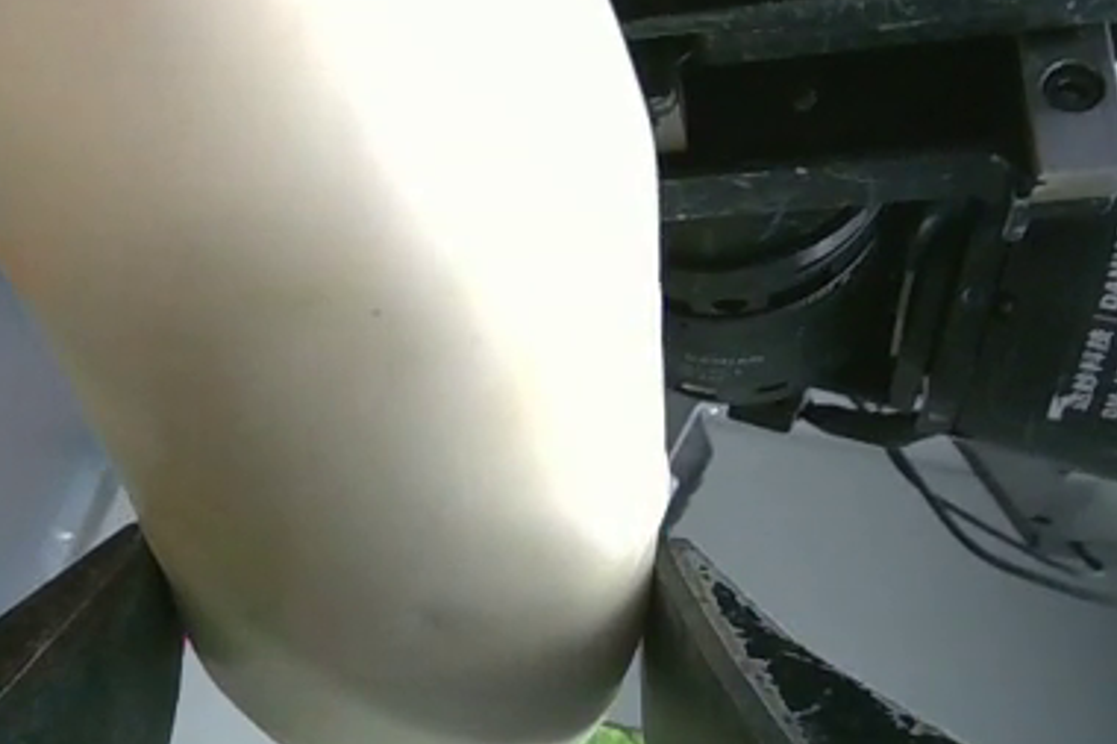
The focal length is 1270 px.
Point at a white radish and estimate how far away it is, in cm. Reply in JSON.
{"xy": [289, 86], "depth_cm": 8.9}
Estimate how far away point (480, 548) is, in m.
0.114
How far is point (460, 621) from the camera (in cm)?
12.0
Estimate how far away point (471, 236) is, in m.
0.097
